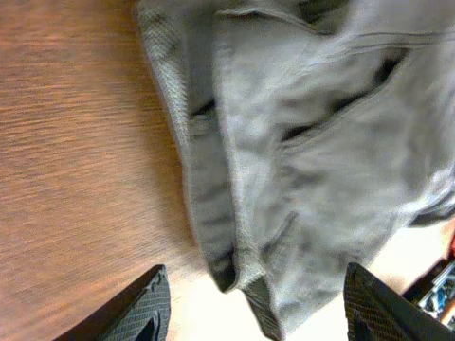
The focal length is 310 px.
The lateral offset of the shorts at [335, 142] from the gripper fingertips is 6 cm to the right.
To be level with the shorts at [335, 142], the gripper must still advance 15 cm.
